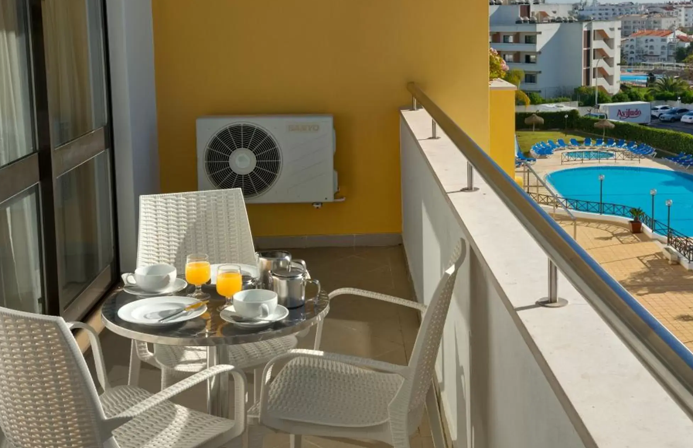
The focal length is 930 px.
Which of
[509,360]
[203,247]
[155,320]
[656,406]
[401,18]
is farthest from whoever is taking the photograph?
[401,18]

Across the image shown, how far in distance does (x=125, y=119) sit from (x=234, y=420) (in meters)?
3.04

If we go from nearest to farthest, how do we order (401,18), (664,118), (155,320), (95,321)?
(155,320) < (95,321) < (401,18) < (664,118)

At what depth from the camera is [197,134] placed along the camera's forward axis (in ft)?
18.6

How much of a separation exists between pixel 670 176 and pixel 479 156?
20.8m

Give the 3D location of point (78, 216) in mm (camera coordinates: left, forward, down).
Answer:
(1253, 4401, -39)

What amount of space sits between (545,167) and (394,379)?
20200 mm

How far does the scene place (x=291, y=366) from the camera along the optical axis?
2.62 m

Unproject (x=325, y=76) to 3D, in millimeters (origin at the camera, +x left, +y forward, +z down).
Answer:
(129, 5781, -927)

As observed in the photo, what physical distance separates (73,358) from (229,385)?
900 mm

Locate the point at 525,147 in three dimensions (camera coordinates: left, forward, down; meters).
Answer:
(-3.57, 18.32, -1.53)

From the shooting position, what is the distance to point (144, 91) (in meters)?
5.43

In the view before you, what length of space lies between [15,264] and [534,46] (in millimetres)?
20704

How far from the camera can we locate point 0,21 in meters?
3.44

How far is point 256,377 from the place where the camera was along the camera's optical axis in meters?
2.98

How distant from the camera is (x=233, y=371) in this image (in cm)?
229

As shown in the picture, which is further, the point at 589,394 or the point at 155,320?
the point at 155,320

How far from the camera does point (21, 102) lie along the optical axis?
12.1ft

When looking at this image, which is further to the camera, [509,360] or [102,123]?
[102,123]

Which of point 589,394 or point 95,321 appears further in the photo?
point 95,321

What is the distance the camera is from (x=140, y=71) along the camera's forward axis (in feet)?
17.4

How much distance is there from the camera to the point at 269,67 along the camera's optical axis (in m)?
5.77

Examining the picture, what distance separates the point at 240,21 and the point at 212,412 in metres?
3.62
